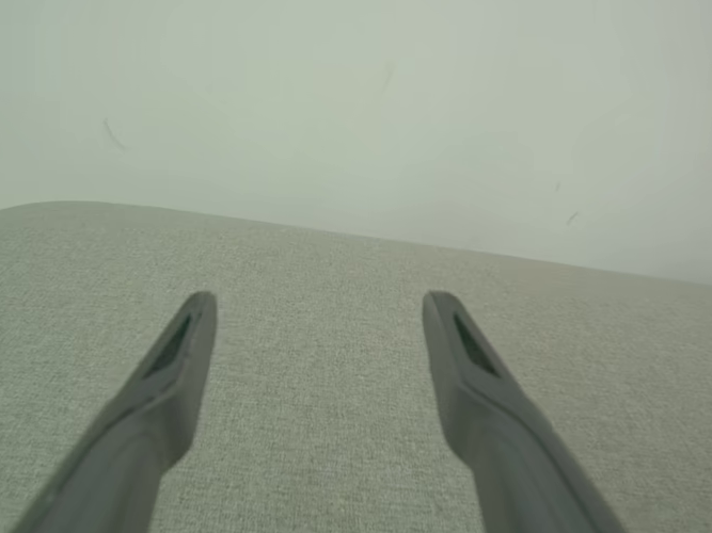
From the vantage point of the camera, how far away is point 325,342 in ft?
0.984

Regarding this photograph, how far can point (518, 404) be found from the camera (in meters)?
0.077

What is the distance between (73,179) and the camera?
1.909 ft

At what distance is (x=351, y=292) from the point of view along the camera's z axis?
0.356m

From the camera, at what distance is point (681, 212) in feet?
2.139

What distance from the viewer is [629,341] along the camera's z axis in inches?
14.26

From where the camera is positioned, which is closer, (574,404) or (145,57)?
(574,404)

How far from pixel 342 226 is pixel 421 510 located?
0.440 metres

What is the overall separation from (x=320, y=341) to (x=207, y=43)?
0.388 meters

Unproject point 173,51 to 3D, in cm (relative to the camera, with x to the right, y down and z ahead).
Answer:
(-19.5, -23.0, 53.3)

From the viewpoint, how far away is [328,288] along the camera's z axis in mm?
357

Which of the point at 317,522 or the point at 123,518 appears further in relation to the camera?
the point at 317,522

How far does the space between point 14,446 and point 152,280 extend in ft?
0.461

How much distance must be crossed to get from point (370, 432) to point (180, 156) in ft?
1.456

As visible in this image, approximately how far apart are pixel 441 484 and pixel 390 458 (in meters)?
0.024

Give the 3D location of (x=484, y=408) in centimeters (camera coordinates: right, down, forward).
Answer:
(1.8, 2.1, 7.8)

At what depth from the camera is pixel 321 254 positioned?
1.326 ft

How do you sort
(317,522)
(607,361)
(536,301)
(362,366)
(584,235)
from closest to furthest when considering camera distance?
(317,522), (362,366), (607,361), (536,301), (584,235)

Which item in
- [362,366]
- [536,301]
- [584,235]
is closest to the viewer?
[362,366]

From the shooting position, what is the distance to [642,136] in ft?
1.997

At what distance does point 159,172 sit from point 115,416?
56.4cm

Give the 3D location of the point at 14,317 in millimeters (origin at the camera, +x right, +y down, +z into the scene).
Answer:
(-196, 30, 280)

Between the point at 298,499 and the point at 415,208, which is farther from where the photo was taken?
the point at 415,208
